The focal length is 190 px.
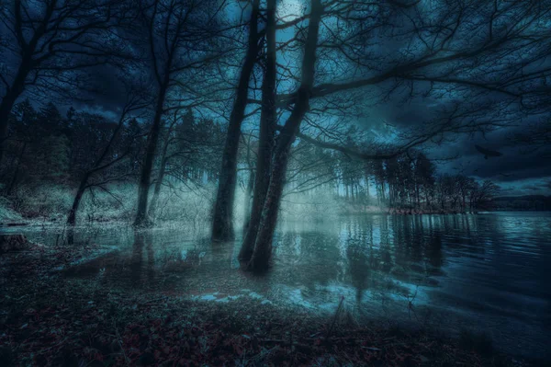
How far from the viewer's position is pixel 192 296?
3.13 meters

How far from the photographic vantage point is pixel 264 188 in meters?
4.93

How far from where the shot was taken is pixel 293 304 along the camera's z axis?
3051 millimetres

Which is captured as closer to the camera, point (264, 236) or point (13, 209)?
point (264, 236)

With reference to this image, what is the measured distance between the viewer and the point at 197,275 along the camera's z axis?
13.6 feet

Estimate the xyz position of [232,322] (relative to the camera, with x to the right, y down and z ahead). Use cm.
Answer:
(-53, 173, 243)

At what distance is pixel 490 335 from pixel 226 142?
760 cm

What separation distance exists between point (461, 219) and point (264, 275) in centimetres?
3820

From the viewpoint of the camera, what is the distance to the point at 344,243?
9.62 m

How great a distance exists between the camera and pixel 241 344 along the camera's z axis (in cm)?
202

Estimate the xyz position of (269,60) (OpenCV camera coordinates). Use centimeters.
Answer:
(-16, -336, 530)

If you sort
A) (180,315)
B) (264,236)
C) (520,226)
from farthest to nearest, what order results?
(520,226) → (264,236) → (180,315)

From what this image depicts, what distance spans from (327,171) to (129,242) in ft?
25.3

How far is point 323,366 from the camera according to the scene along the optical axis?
1770mm

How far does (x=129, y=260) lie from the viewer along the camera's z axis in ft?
16.4

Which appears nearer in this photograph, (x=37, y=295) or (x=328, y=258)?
(x=37, y=295)

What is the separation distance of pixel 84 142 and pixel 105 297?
4297cm

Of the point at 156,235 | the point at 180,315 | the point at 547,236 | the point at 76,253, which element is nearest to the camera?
the point at 180,315

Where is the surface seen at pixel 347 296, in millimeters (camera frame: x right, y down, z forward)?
(1341, 2102, 3609)

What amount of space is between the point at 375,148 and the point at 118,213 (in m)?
17.4

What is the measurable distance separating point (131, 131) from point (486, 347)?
47.4 feet

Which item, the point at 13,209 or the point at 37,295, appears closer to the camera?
the point at 37,295

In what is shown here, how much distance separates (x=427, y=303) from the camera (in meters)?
3.58
